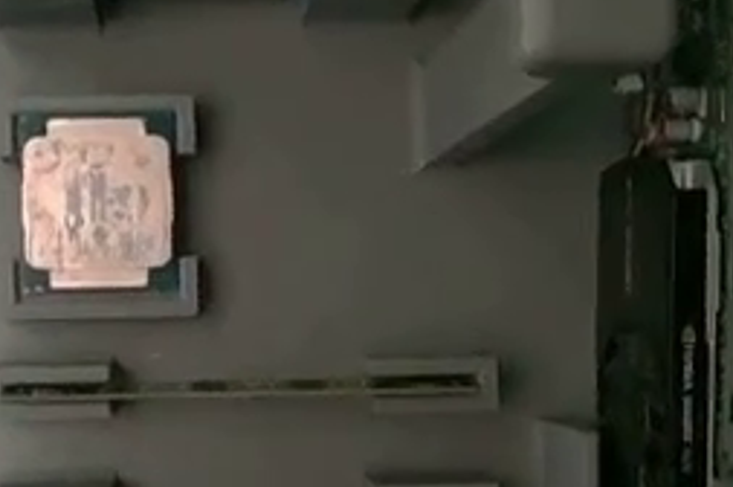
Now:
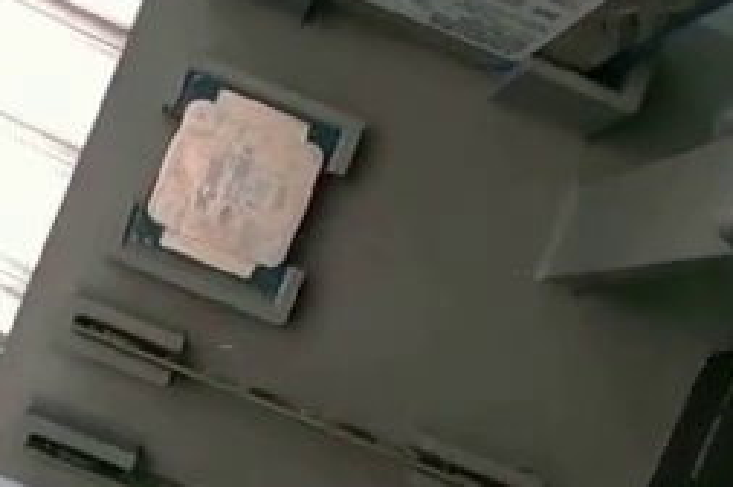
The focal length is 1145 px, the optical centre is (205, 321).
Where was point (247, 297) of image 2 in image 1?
[153, 302]
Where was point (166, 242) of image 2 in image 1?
[56, 282]
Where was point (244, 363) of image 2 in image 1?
[177, 364]
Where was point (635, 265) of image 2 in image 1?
[483, 125]
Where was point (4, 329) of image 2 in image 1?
out of view
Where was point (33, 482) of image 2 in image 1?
out of view
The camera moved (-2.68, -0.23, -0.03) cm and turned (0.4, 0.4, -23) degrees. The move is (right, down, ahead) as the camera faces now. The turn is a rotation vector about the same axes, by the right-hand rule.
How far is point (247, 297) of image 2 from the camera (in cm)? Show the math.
Same point in image 1: (153, 302)
Lens distortion: small
With the camera's turn undone = (153, 302) rotated by (-0.4, -0.4, 23) degrees = (155, 289)
Shift in x = 155 - 247 = -92 px
Pixels from centre = 155 - 205 = -50 px
Depth = (focal length × move right - pixels from centre × move ahead) / shift = (1145 × (-2.68) - (-50) × (-0.03)) / (-92) = (-3068.6 - 1.5) / (-92) = -3070.1 / (-92) = 33.4 cm
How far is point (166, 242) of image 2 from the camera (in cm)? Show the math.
Same point in image 1: (56, 282)
Lens distortion: small
With the camera's turn undone = (56, 282) rotated by (-0.4, -0.4, 23) degrees = (74, 233)
Shift in x = 74 - 166 = -92 px
Pixels from centre = 74 - 205 = -131 px
Depth = (focal length × move right - pixels from centre × move ahead) / shift = (1145 × (-2.68) - (-131) × (-0.03)) / (-92) = (-3068.6 - 3.93) / (-92) = -3072.53 / (-92) = 33.4 cm
